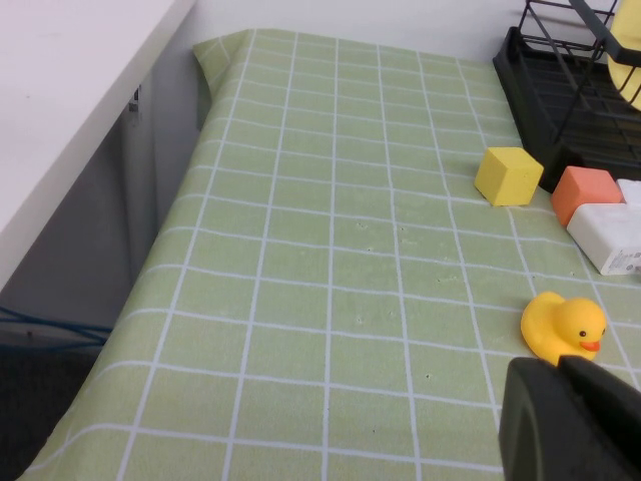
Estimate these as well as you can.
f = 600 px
Between the rubber duck at (562, 325) and the spot at (218, 248), the greater distance from the camera belongs to the spot at (218, 248).
The camera is separated from the spot at (182, 432) by 32.5 centimetres.
Depth-wise, the spot at (63, 291) exceeds the spot at (445, 106) by 41.6 centimetres.
Along the camera's viewing axis, the spot at (250, 422) is 33.5 centimetres out.
Looking at the spot at (294, 199) and the spot at (261, 81), the one further back is the spot at (261, 81).
